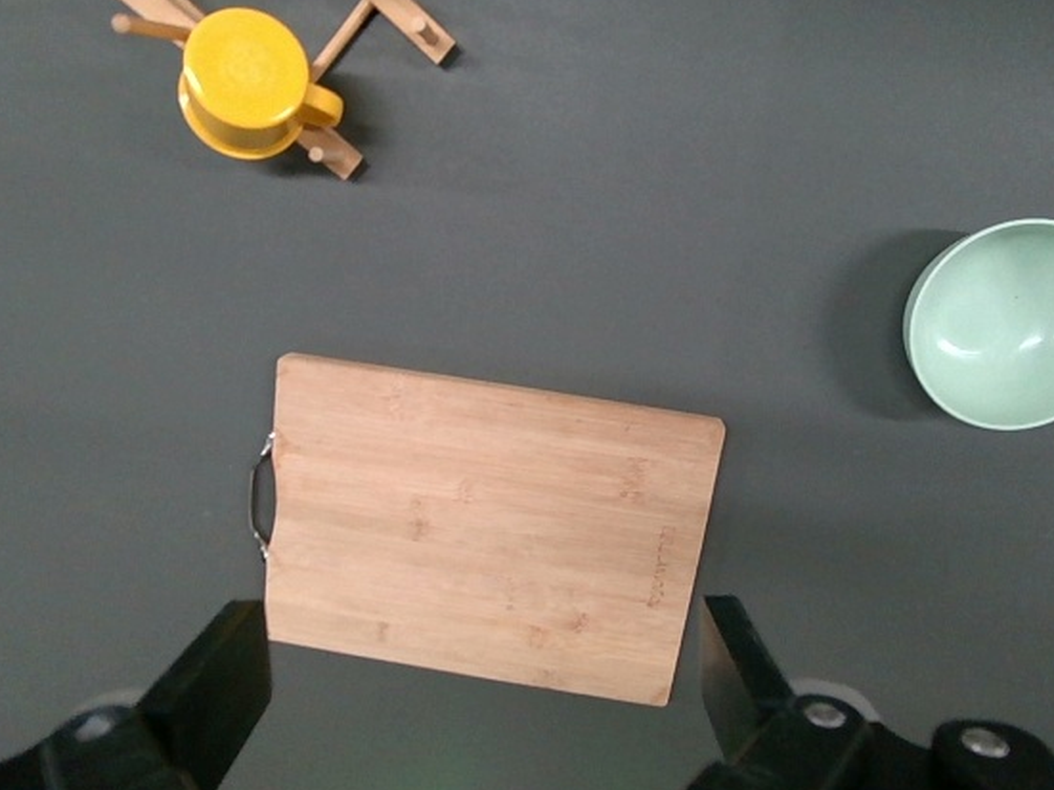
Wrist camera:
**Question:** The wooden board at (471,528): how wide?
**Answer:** About 12.8 inches.

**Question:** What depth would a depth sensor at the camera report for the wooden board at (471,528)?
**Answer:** About 22.2 inches.

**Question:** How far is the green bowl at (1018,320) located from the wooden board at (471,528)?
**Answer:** About 16.3 inches.

